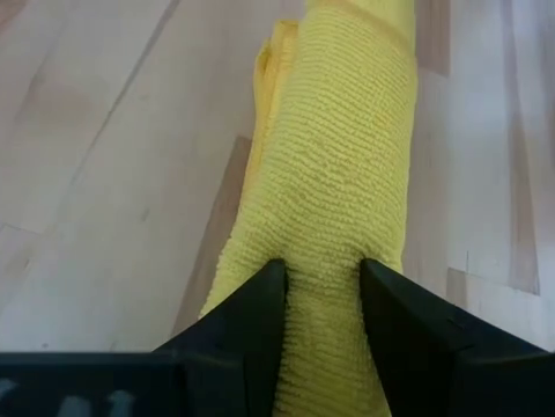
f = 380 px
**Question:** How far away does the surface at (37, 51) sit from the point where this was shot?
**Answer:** 4.5 in

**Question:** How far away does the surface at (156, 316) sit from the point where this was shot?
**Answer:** 3.8 in

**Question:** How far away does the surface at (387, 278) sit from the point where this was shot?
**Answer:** 3.5 in

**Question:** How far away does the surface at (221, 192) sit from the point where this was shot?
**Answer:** 4.4 in

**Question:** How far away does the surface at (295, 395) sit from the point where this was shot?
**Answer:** 3.5 in

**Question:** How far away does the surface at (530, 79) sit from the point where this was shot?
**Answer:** 6.4 in

